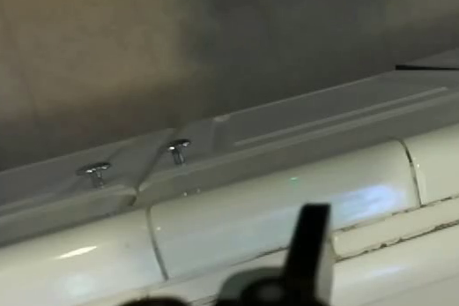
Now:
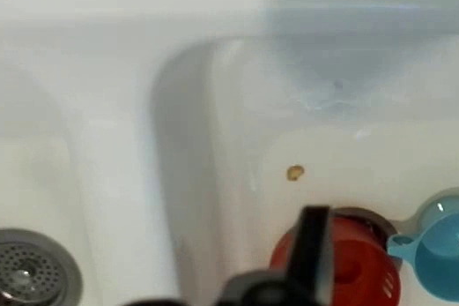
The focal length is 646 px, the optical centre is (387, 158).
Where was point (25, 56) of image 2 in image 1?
out of view
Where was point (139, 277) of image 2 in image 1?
out of view
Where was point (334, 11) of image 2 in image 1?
[352, 290]
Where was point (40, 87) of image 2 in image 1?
out of view
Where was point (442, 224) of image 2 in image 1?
out of view
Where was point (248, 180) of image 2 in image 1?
out of view
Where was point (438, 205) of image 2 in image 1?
out of view
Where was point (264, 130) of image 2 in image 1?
out of view
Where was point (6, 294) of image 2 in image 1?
out of view
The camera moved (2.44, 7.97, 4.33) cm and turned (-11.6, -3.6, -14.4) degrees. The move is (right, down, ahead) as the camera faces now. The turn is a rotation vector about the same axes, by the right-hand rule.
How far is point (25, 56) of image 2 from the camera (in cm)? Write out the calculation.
Match in image 1: out of view, so can't triangulate
Depth ≈ 36.6 cm
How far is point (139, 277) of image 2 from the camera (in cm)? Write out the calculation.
Match in image 1: out of view, so can't triangulate
Depth ≈ 44.6 cm
